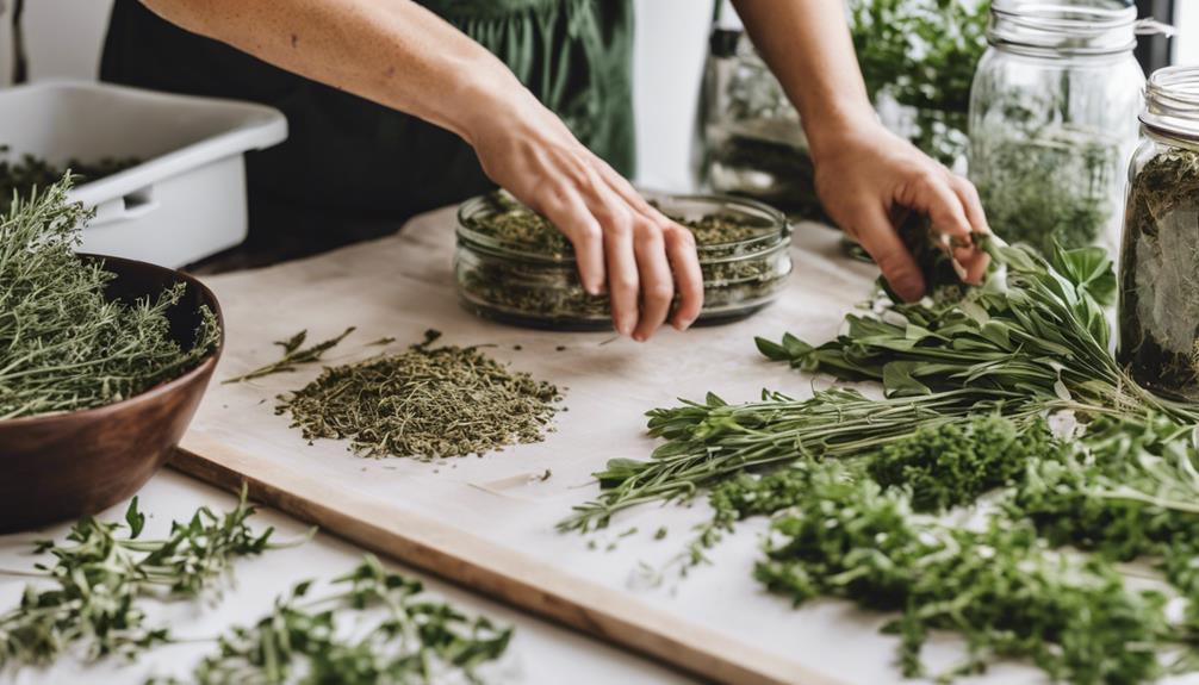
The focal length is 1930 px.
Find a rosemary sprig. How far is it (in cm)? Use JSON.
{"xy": [292, 356], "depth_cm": 100.1}
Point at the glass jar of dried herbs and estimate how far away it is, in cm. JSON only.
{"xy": [553, 285], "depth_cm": 102.6}
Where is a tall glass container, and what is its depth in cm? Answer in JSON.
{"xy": [753, 132], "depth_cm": 121.2}
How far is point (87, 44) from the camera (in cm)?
154.5
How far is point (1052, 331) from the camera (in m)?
0.942
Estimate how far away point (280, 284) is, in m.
1.107
